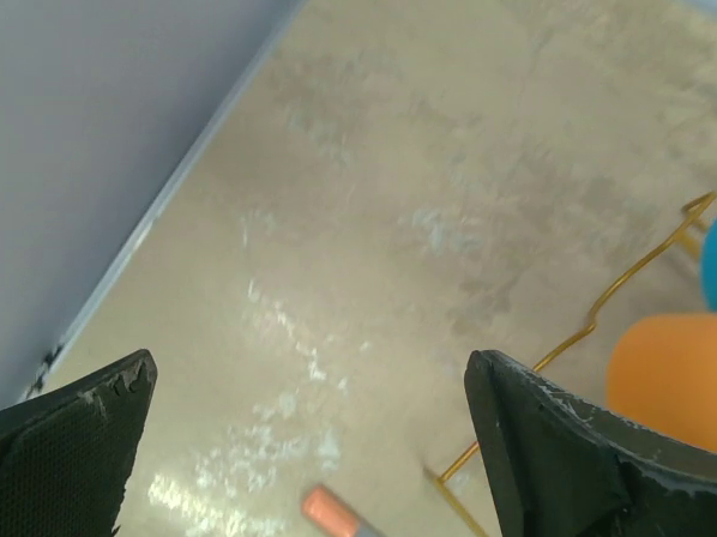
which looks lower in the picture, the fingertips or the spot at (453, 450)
The spot at (453, 450).
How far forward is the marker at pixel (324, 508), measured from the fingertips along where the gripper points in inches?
About 2.1in.
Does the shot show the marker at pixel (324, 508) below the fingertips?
Yes.
